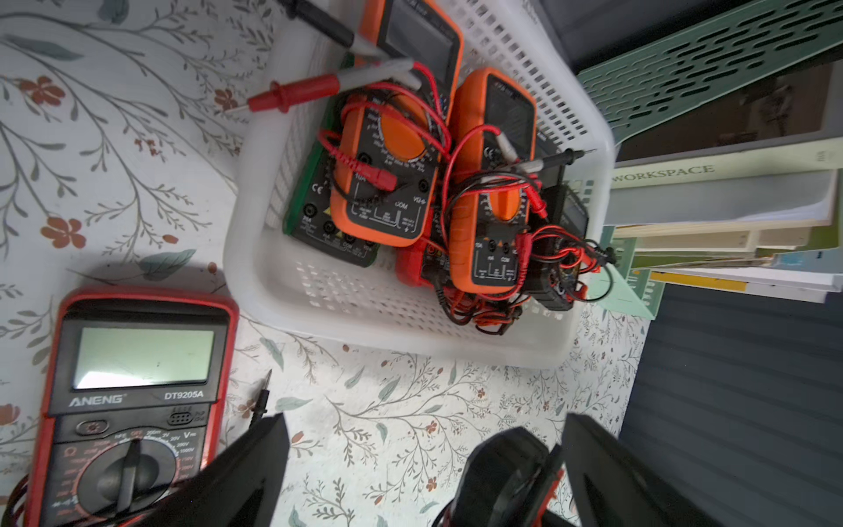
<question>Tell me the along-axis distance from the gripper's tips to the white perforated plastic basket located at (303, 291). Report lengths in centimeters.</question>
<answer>9.7 cm</answer>
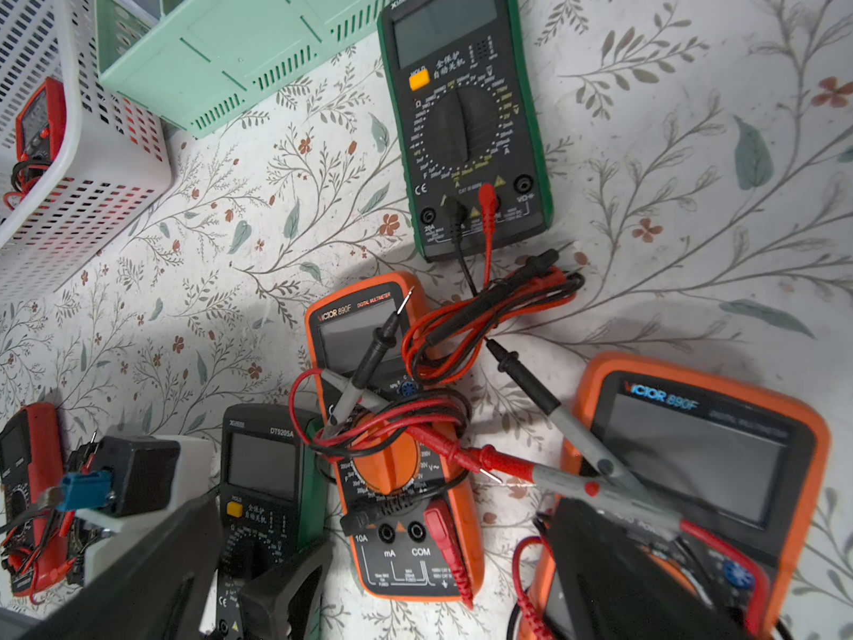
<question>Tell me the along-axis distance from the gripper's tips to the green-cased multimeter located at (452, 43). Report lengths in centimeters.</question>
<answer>20.9 cm</answer>
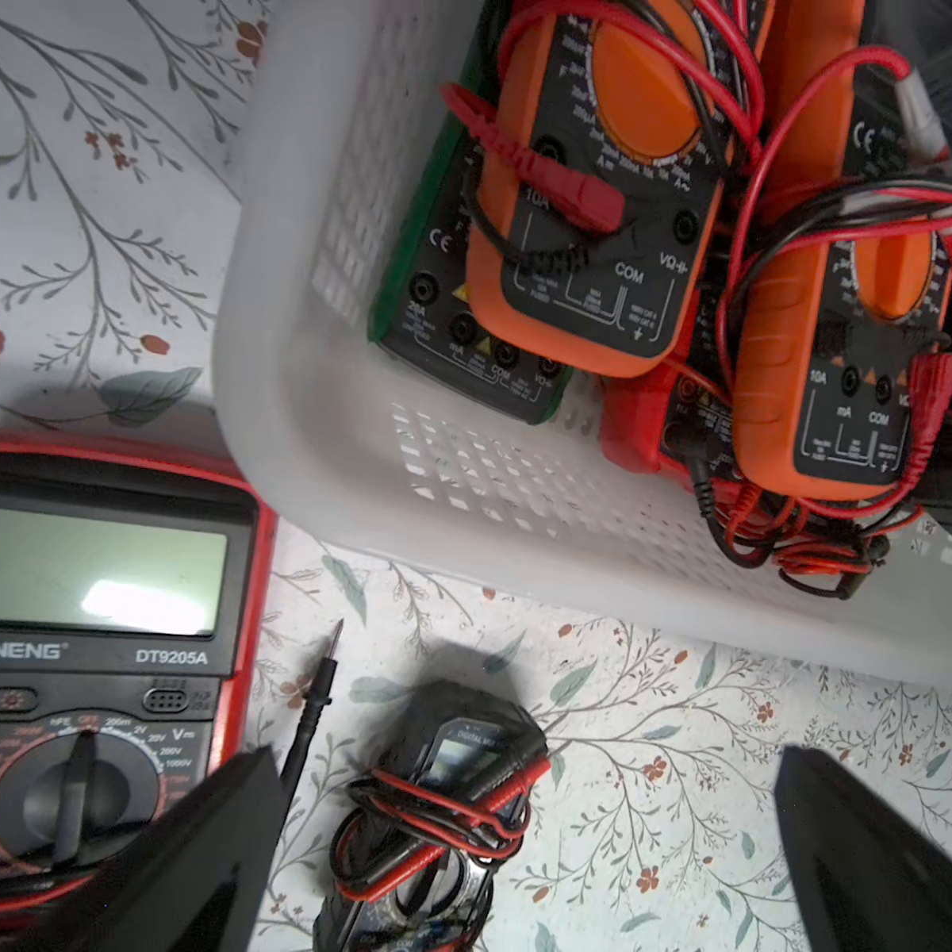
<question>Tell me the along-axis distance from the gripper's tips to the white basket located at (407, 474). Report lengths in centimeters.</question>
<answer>6.7 cm</answer>
